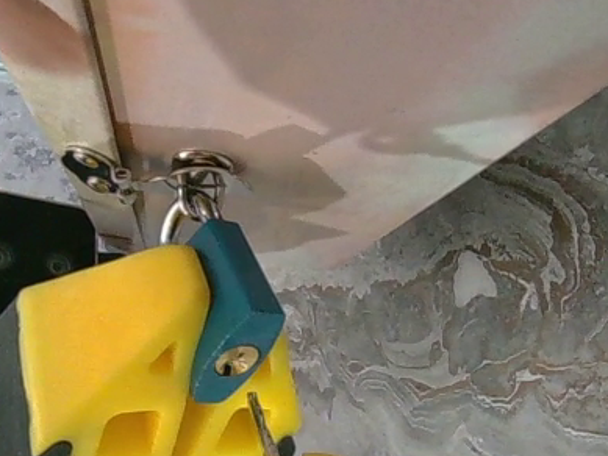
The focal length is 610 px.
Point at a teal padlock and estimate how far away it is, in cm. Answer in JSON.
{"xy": [233, 295], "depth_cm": 10.3}
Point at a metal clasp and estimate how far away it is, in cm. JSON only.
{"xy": [202, 169], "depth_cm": 12.1}
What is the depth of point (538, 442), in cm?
17.3
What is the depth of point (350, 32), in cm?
7.6
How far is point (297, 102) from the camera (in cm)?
9.6
